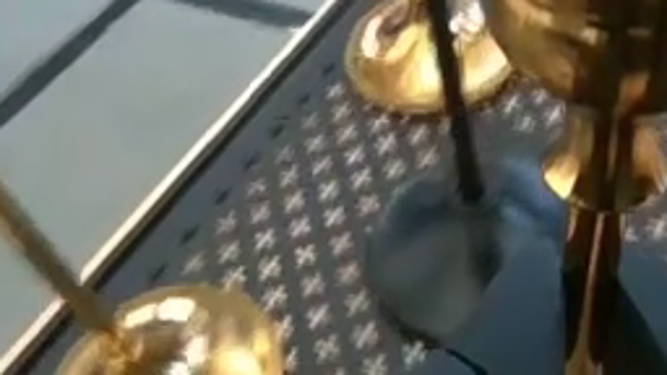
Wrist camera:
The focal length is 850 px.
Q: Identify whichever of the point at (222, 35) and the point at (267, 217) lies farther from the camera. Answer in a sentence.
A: Checking the point at (222, 35) against the point at (267, 217), the farther from the camera turns out to be the point at (222, 35).
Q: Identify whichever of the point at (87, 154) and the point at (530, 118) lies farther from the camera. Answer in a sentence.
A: Checking the point at (87, 154) against the point at (530, 118), the farther from the camera turns out to be the point at (87, 154).
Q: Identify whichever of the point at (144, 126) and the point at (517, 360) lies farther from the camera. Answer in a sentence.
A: Checking the point at (144, 126) against the point at (517, 360), the farther from the camera turns out to be the point at (144, 126).
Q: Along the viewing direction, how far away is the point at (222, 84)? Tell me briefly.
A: The camera depth at the point at (222, 84) is 1.93 m.
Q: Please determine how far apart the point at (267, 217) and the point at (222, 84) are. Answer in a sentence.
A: Between the point at (267, 217) and the point at (222, 84), the distance is 1.66 m.
